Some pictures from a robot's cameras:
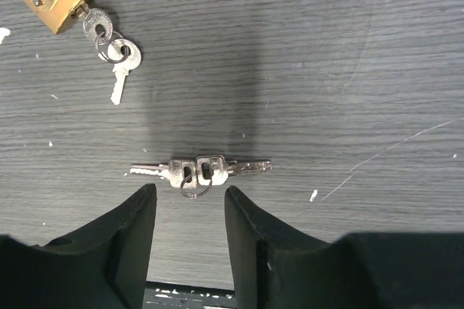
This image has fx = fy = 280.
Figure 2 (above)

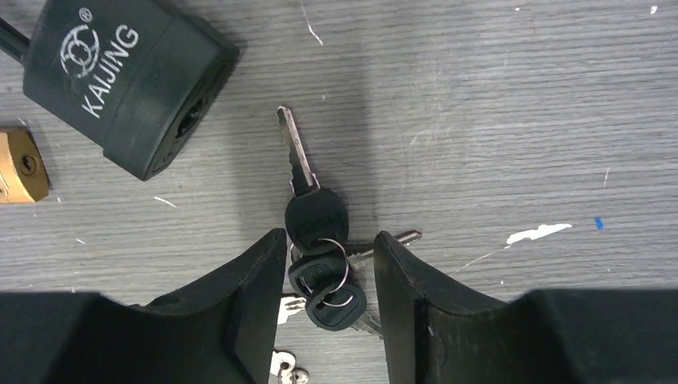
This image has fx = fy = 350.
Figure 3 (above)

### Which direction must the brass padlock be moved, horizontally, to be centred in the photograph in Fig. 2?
Right.

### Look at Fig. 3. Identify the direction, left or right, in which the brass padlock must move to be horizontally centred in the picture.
Right.

